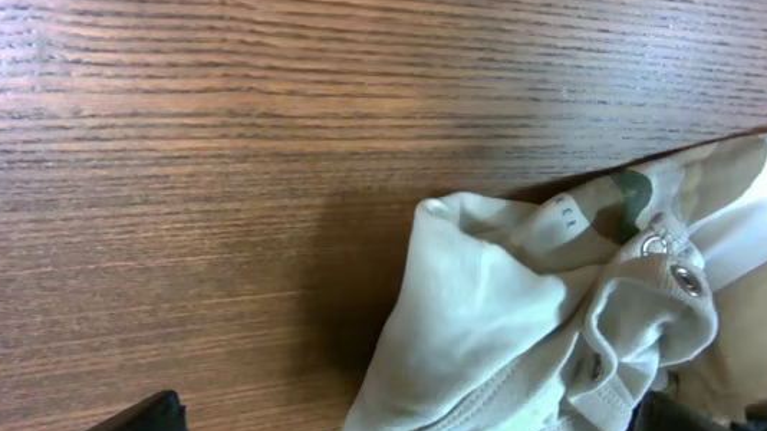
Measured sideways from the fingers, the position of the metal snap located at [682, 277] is 8.7cm right.
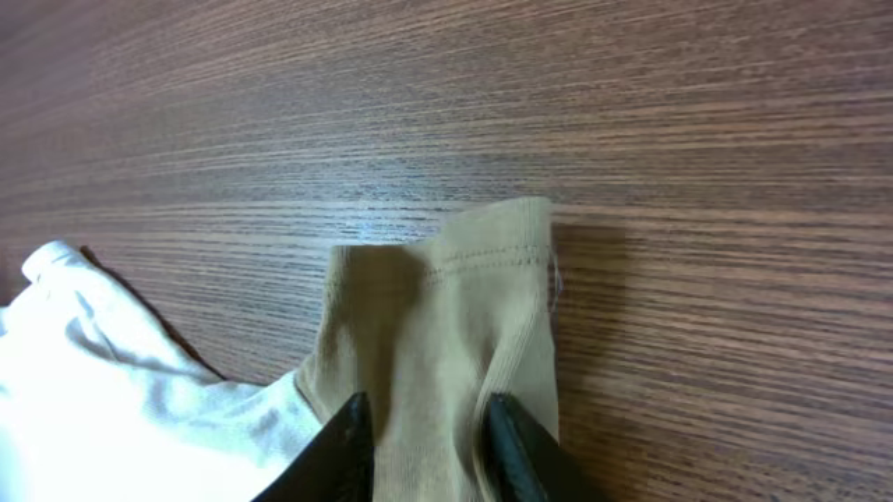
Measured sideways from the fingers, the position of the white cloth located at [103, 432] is 13.1cm left.
